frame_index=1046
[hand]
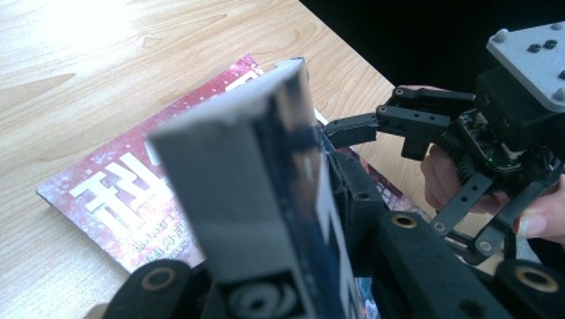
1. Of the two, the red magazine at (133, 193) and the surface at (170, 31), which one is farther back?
The surface at (170, 31) is farther.
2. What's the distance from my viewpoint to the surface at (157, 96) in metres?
The surface at (157, 96) sits about 0.237 m away.
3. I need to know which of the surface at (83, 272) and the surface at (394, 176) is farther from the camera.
Looks like the surface at (394, 176).
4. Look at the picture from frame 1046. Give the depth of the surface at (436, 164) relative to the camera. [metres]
That's 0.208 m.
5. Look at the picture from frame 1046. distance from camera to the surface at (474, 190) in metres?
Approximately 0.162 m.
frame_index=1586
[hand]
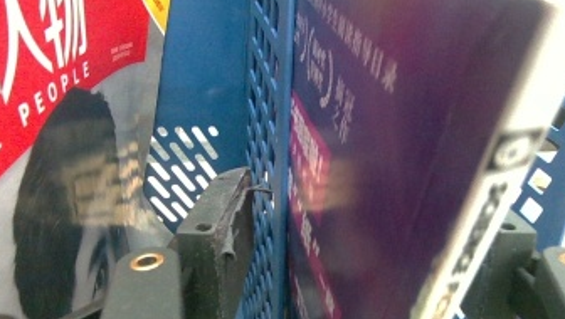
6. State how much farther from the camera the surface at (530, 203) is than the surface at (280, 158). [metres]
Around 0.066 m, I think.
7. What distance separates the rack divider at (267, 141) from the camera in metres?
0.171 m.
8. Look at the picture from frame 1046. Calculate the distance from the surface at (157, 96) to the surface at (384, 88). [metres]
About 0.290 m, straight-line.
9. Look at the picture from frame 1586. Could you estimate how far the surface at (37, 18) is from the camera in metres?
Around 0.111 m.
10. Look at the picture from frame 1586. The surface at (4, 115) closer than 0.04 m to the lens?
no
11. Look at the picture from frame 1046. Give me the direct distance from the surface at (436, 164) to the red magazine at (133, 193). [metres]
The distance is about 0.203 m.
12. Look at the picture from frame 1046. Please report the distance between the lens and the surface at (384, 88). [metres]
About 0.392 m from the camera.
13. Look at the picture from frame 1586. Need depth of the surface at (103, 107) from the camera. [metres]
Around 0.167 m.
